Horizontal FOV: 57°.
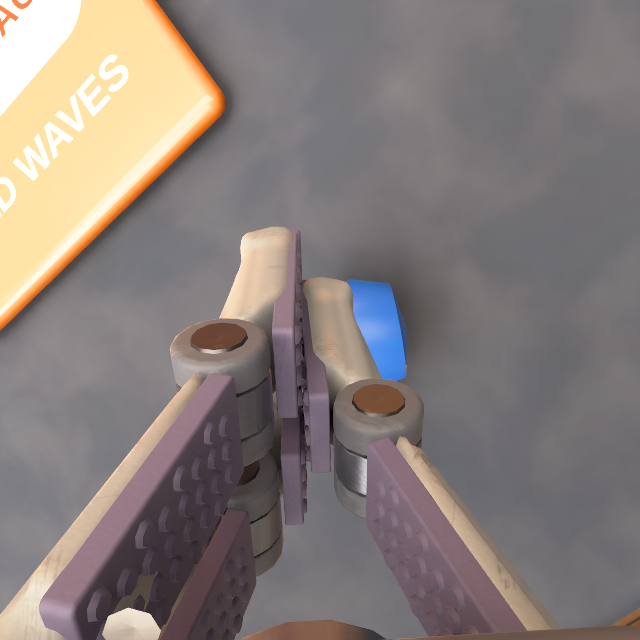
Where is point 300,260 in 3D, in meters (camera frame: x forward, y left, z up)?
(0.126, 0.004, 0.013)

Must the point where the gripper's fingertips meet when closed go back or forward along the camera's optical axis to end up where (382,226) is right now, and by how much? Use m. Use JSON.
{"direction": "forward", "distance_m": 0.105}

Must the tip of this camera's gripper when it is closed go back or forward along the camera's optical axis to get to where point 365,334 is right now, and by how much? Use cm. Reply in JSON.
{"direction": "forward", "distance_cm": 7.0}

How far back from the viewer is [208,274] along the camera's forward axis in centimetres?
26.5

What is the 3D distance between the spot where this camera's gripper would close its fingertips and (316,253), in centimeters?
12.0

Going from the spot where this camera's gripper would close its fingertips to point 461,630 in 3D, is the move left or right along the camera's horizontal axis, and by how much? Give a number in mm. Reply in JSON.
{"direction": "right", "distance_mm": 21}

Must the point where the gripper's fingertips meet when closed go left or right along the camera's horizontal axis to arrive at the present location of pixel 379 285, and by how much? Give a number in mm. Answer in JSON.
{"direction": "right", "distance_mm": 26}

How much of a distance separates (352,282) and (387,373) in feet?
0.116

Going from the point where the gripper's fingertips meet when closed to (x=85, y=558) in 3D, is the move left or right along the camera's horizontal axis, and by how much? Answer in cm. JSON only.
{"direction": "left", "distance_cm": 1.8}

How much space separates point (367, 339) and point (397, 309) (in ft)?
0.055

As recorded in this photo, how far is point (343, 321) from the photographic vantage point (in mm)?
123

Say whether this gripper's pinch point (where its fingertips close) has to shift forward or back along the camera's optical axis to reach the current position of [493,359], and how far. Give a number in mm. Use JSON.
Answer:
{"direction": "forward", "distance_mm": 97}

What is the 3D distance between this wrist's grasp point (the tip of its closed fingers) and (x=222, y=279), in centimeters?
13.8

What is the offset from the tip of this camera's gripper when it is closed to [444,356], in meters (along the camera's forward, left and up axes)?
(0.103, -0.054, -0.009)

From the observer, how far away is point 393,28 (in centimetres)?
22.9

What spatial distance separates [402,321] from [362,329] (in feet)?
0.063

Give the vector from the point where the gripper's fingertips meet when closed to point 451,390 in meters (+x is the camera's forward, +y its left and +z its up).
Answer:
(0.103, -0.057, -0.023)

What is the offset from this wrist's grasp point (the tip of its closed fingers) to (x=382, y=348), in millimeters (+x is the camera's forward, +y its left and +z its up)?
(71, -26, -4)

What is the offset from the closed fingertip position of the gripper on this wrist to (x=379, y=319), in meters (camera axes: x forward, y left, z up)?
(0.072, -0.025, 0.006)

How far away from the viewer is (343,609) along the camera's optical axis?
10.23 inches
